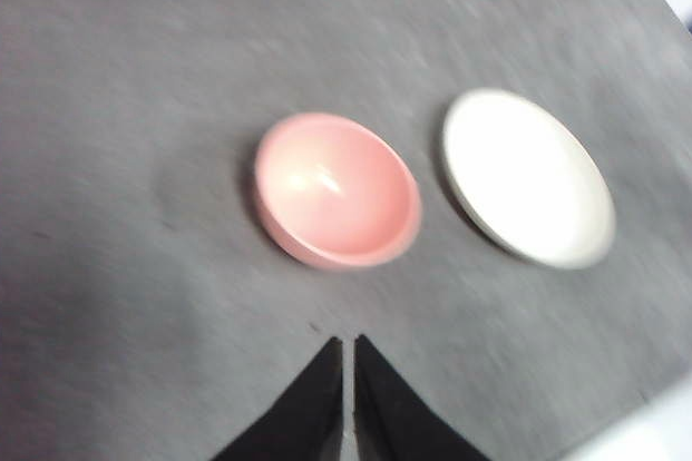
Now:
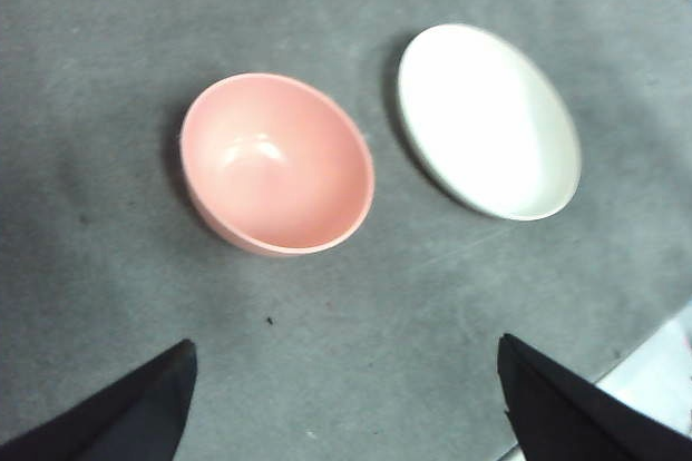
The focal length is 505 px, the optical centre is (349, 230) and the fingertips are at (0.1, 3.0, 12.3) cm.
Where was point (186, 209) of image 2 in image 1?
[253, 226]
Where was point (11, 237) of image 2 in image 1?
[107, 235]
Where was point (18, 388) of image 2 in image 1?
[100, 359]
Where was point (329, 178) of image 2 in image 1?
[380, 209]
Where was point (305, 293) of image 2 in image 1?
[347, 306]
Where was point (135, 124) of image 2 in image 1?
[218, 155]
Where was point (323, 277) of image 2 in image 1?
[365, 295]
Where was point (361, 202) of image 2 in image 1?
[407, 229]
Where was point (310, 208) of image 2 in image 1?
[360, 233]
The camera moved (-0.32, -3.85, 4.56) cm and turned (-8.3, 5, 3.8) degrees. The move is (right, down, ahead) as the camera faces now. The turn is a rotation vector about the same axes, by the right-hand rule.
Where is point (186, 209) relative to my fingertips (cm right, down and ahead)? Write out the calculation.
In image 1: (253, 226)
Lens distortion: small
Corrected for the turn = (253, 226) rotated by (8.3, -5, -3.8) degrees = (203, 160)
Disparity in y = 160 - 209 = -49 px
Pixels from centre = 160 - 230 = -70 px
Depth = (focal length * move down - pixels from centre * move ahead) / disparity = (505 * (-3.85) - (-70) * 4.56) / (-49) = (-1944.25 - (-319.2)) / (-49) = -1625.05 / (-49) = 33.2 cm
Right of the camera = (x - centre x) * depth / focal length = (186 - 349) * 33.2 / 505 = -10.7 cm
Down from the camera = (y - centre y) * depth / focal length = (209 - 230) * 33.2 / 505 = -1.4 cm
Offset = (right, down, depth) - fingertips = (-10.7, -1.4, 33.2) - (0.1, 3.0, 12.3) = (-10.8, -4.4, 20.9) cm
Is that point where the fingertips would close? no
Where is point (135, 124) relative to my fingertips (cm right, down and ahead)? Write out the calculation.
In image 1: (218, 155)
Lens distortion: small
Corrected for the turn = (218, 155) rotated by (8.3, -5, -3.8) degrees = (157, 86)
Disparity in y = 86 - 124 = -38 px
Pixels from centre = 86 - 230 = -144 px
Depth = (focal length * move down - pixels from centre * move ahead) / disparity = (505 * (-3.85) - (-144) * 4.56) / (-38) = (-1944.25 - (-656.64)) / (-38) = -1287.61 / (-38) = 33.9 cm
Right of the camera = (x - centre x) * depth / focal length = (135 - 349) * 33.9 / 505 = -14.4 cm
Down from the camera = (y - centre y) * depth / focal length = (124 - 230) * 33.9 / 505 = -7.1 cm
Offset = (right, down, depth) - fingertips = (-14.4, -7.1, 33.9) - (0.1, 3.0, 12.3) = (-14.5, -10.1, 21.6) cm
Is that point where the fingertips would close? no
